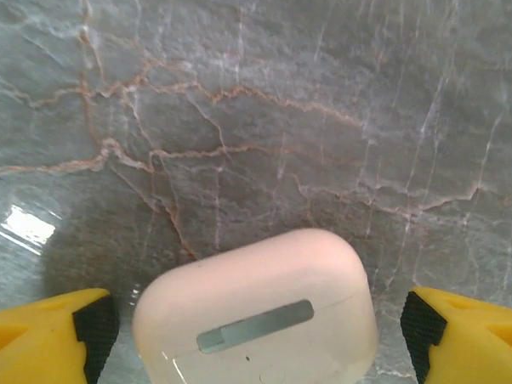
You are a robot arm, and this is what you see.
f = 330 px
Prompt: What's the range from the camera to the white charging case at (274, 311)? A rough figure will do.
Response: 3 inches

